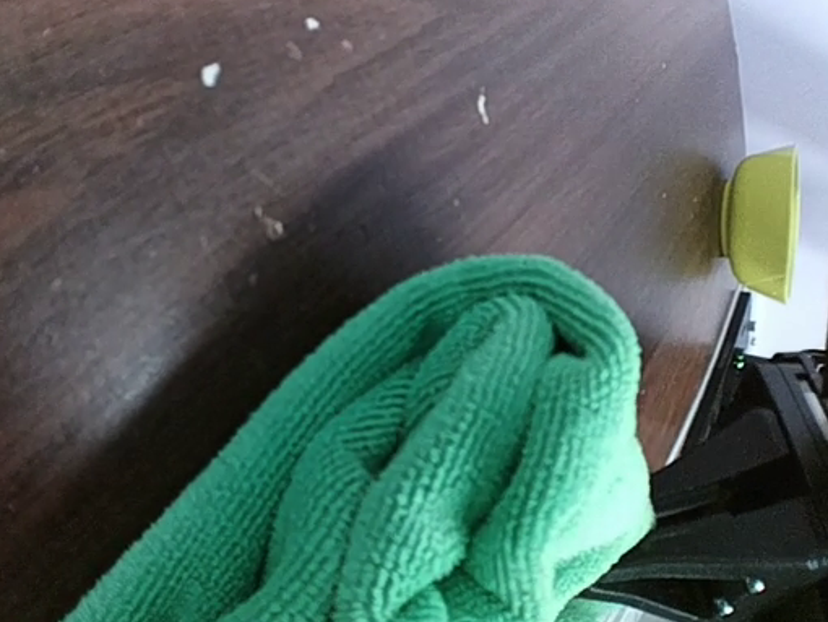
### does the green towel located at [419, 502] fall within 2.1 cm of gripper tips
Nope.

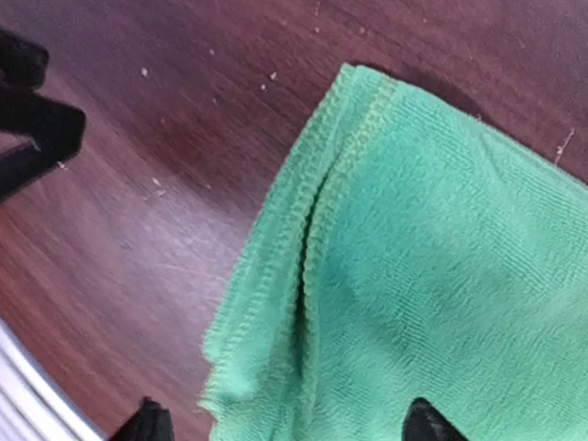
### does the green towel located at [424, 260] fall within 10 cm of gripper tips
Yep.

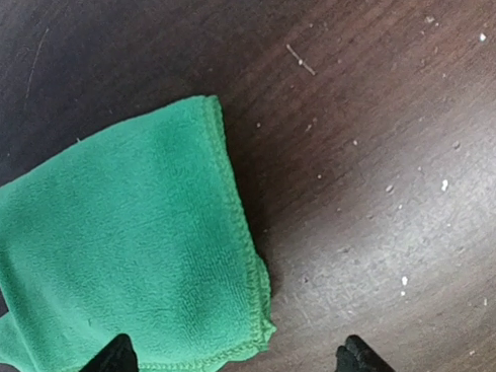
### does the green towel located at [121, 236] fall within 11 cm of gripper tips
Yep.

